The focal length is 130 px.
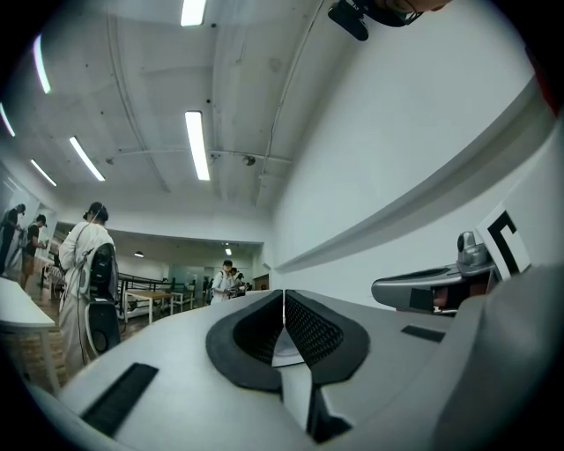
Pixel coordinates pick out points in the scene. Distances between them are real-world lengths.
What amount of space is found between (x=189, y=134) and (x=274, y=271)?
2902 millimetres

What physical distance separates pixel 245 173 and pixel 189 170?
1277 mm

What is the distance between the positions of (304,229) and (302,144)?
1.230m

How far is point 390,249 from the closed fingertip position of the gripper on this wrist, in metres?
0.902

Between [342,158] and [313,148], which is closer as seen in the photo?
[342,158]

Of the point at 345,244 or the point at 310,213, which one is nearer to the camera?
the point at 345,244

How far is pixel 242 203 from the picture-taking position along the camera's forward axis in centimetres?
338.4

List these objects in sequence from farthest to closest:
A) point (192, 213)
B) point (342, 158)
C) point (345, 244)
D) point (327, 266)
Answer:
point (192, 213), point (327, 266), point (345, 244), point (342, 158)

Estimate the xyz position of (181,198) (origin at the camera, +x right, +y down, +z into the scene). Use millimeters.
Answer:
(-2591, -667, 2916)

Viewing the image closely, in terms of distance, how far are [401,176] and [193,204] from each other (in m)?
3.753

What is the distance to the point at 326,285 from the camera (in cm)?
130.6

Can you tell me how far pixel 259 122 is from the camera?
1.698m

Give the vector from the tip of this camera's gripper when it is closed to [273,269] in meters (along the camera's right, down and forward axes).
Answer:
(-0.217, 0.973, 2.792)

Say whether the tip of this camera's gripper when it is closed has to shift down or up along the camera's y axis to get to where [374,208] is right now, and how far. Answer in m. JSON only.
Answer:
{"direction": "up", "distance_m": 0.148}

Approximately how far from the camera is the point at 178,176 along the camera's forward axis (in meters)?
2.500

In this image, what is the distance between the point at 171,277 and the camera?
367.2 cm

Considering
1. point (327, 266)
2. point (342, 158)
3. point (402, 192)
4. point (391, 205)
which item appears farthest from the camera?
point (327, 266)

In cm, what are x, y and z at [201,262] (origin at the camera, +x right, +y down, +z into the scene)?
(-289.6, 136.9, 421.1)

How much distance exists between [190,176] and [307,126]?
8.619 feet

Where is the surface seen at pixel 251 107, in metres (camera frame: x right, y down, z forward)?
(-0.435, -1.638, 1.471)

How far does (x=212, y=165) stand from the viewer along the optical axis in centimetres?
221.4

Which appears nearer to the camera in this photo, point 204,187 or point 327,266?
point 327,266

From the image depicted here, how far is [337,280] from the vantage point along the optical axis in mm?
1160

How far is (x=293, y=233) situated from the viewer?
1918mm

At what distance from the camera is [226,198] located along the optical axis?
3184 millimetres

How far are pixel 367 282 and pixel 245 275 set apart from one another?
4.626 m

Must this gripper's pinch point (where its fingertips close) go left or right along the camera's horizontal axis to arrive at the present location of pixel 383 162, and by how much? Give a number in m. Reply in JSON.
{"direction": "right", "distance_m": 0.572}
